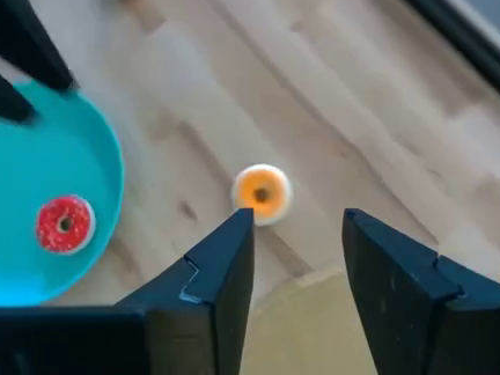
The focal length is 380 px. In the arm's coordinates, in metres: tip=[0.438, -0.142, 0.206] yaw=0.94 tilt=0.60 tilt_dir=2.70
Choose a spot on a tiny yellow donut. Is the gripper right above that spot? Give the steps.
Tiny yellow donut: pixel (263, 188)
Where the gripper would land: (316, 244)
Offset right in the picture ≈ -0.044 m
Offset up in the picture ≈ 0.047 m
Picture right, in the arm's axes = (cos(yaw), sin(yaw)) = (cos(0.94), sin(0.94)) = (0.590, 0.808)
Picture up, in the arm's axes = (-sin(yaw), cos(yaw)) = (-0.808, 0.590)
Move = offset right × picture right + offset up × picture up = -0.044 × (0.590, 0.808) + 0.047 × (-0.808, 0.590) = (-0.064, -0.008) m
Target = tip + move = (0.438, -0.142) + (-0.064, -0.008) = (0.374, -0.150) m
Length of the move = √((-0.064)² + (-0.008)²) = 0.064 m
Lined up (within 0.02 m)? 0.064 ≥ 0.02, so no
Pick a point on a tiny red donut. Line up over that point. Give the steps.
Tiny red donut: pixel (65, 223)
Where the gripper would land: (316, 244)
Offset right in the picture ≈ -0.211 m
Offset up in the picture ≈ 0.016 m
Picture right, in the arm's axes = (cos(yaw), sin(yaw)) = (cos(0.94), sin(0.94)) = (0.590, 0.808)
Picture up, in the arm's axes = (-sin(yaw), cos(yaw)) = (-0.808, 0.590)
Move = offset right × picture right + offset up × picture up = -0.211 × (0.590, 0.808) + 0.016 × (-0.808, 0.590) = (-0.137, -0.161) m
Target = tip + move = (0.438, -0.142) + (-0.137, -0.161) = (0.301, -0.303) m
Length of the move = √((-0.137)² + (-0.161)²) = 0.211 m
Lined up before moving (within 0.02 m)? 0.211 ≥ 0.02, so no
